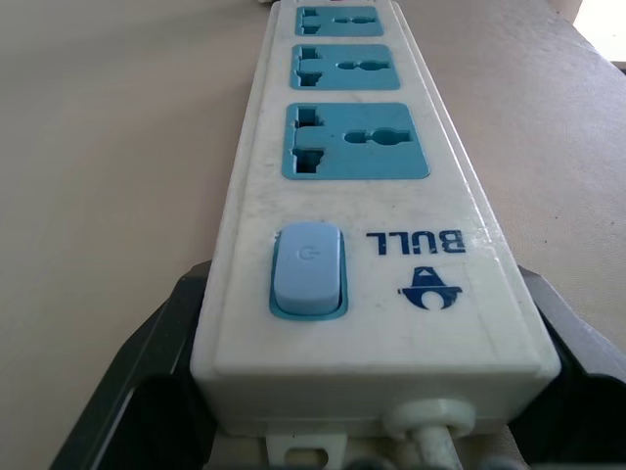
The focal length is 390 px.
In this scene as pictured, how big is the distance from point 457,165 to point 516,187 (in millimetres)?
65

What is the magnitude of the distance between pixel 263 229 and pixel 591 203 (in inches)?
4.79

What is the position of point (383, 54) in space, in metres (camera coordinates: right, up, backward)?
(0.024, 0.062, -0.129)

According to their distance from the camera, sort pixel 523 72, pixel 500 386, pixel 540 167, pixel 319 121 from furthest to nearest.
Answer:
1. pixel 523 72
2. pixel 540 167
3. pixel 319 121
4. pixel 500 386

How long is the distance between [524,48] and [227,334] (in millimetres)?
240

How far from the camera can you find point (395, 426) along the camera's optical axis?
0.066 m

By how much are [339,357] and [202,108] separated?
0.150m

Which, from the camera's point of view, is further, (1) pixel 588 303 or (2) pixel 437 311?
(1) pixel 588 303

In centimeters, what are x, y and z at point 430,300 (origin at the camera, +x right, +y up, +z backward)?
(2.0, -1.1, -6.5)

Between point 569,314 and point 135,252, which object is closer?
point 569,314

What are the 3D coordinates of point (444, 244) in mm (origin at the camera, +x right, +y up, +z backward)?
(25, -1, -72)

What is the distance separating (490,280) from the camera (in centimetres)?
6.7

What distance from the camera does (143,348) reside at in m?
0.065

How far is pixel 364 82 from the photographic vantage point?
11.6cm

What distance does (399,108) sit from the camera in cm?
10.5

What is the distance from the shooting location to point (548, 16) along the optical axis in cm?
24.6

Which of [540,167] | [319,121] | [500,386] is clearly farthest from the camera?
[540,167]

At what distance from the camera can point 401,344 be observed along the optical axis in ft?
0.197

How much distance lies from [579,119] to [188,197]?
0.563 feet

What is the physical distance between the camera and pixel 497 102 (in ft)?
0.587

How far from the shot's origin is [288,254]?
0.068 m

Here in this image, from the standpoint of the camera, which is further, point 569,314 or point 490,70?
point 490,70

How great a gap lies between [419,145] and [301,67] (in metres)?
0.052
